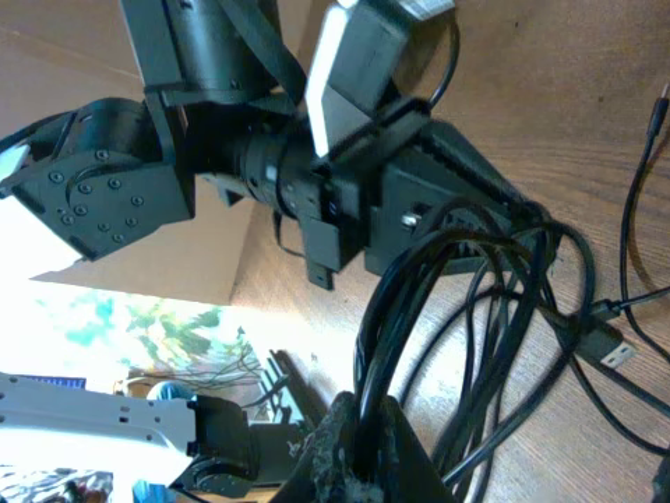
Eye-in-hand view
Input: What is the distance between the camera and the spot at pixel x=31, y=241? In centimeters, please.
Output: Estimated at 25.2 cm.
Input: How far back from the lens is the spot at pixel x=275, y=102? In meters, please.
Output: I'd estimate 0.216 m.
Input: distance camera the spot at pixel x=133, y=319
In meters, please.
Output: About 2.569 m.
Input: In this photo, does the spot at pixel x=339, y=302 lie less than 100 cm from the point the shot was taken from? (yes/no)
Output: yes
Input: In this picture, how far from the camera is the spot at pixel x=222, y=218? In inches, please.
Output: The spot at pixel x=222, y=218 sits about 38.6 in away.
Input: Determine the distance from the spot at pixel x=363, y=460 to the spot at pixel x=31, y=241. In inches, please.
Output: About 9.7 in apart.
